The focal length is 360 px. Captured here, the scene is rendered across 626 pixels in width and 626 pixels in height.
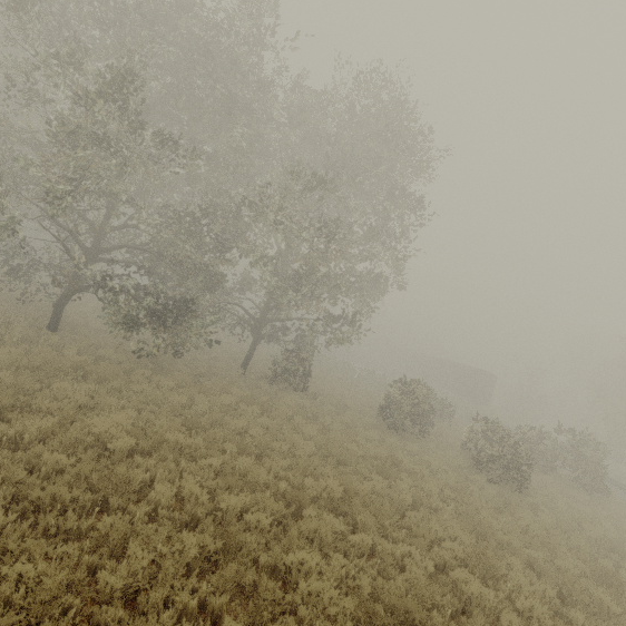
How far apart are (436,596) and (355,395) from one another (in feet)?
60.0

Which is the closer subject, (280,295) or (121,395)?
(121,395)

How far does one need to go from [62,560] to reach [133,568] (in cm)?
93

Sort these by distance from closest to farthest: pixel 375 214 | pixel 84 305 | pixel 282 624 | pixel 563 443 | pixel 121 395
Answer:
pixel 282 624 → pixel 121 395 → pixel 375 214 → pixel 563 443 → pixel 84 305

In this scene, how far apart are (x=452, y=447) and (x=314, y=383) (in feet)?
30.7

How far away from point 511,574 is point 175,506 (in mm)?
7597

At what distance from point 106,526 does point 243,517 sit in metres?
2.72

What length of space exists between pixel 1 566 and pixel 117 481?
7.31ft

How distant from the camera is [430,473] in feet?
48.0

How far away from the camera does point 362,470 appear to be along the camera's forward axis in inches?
461

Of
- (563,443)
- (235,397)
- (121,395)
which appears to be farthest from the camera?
(563,443)

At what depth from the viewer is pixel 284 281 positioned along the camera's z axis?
57.1 feet

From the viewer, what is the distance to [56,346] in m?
14.9

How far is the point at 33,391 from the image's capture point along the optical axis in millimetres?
10217

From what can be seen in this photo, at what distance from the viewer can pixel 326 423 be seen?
16.2 m

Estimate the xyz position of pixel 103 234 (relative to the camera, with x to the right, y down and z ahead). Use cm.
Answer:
(-941, -358, 1633)

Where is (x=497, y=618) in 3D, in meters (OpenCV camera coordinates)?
(3.73, 6.14, 7.30)

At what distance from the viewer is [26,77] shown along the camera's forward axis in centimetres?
1256

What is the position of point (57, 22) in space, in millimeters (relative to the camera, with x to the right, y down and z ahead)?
(-9436, -10769, 13163)

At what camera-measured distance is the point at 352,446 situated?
13.2 metres

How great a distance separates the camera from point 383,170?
17.6 metres

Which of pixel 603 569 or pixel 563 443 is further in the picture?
pixel 563 443
